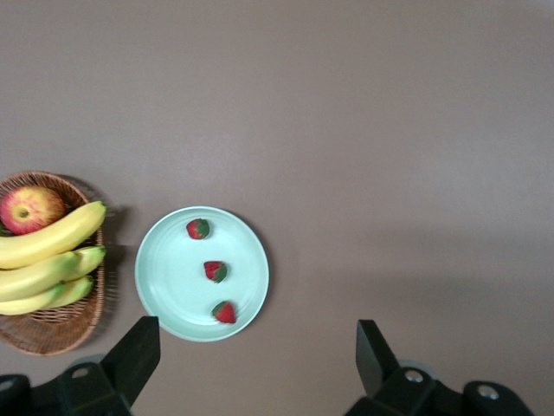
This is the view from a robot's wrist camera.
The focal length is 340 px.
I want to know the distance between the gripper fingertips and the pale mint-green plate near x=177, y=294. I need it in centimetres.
roughly 38.3 cm

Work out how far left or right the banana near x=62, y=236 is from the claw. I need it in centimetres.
27.9 cm left

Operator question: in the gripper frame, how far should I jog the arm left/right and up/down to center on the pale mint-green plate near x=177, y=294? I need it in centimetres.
14.6 cm left, 9.4 cm down

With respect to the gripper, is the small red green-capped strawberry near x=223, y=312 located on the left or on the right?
left

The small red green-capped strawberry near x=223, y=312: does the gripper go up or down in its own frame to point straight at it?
down

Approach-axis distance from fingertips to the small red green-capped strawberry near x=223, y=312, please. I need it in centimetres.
roughly 31.5 cm

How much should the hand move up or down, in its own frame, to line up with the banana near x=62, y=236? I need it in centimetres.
0.5 cm up

